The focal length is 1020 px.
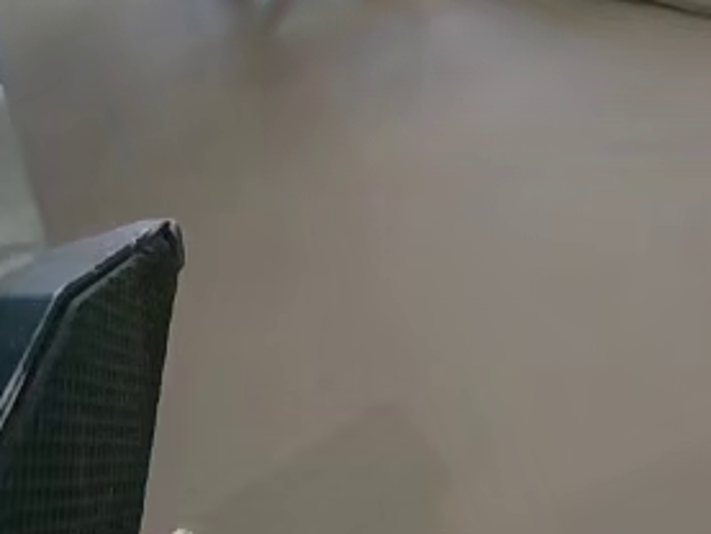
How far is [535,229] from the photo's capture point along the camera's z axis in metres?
0.285

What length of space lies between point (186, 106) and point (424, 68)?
0.098 meters

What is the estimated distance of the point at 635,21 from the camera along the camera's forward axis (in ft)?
1.134

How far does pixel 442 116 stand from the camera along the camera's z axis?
34.1cm

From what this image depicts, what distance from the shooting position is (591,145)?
0.304 meters

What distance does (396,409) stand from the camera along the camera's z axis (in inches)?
10.09

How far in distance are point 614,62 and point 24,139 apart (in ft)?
0.773

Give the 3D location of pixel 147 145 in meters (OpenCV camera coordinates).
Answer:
(-0.078, -0.047, 0.388)

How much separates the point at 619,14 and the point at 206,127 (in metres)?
0.158

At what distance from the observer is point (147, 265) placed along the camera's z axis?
94 mm

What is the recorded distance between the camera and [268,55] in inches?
16.12

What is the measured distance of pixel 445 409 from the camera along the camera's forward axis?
251 mm

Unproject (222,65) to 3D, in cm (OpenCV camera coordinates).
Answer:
(-5.4, -8.2, 41.3)

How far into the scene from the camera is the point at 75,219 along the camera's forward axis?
36.7 centimetres

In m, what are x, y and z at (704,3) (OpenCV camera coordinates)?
(0.118, -0.089, 0.331)
